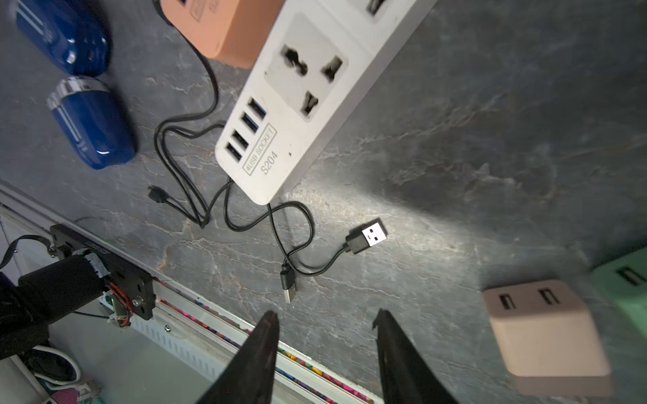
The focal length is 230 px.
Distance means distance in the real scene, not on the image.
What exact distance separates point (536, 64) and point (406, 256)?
114 millimetres

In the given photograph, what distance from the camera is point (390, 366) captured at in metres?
0.068

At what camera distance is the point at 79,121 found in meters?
0.191

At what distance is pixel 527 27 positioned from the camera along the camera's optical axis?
0.101 meters

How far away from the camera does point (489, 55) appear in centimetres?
10.8

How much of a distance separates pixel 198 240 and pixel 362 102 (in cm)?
20.0

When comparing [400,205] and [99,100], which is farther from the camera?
[99,100]

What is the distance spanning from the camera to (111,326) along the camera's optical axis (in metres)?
0.377

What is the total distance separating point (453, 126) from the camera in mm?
122

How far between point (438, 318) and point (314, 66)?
168mm

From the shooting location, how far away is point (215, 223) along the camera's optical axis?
0.213m

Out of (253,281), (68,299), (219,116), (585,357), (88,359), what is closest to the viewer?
(585,357)

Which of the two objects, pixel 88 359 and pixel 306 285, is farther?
pixel 88 359

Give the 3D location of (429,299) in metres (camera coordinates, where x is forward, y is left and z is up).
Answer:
(0.155, -0.071, -0.065)

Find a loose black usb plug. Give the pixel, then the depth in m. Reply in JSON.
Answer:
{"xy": [368, 236], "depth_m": 0.155}

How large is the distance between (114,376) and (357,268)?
588 millimetres

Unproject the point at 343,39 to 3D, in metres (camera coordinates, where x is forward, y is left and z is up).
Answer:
(0.101, -0.008, 0.066)

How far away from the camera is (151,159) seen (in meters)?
0.221
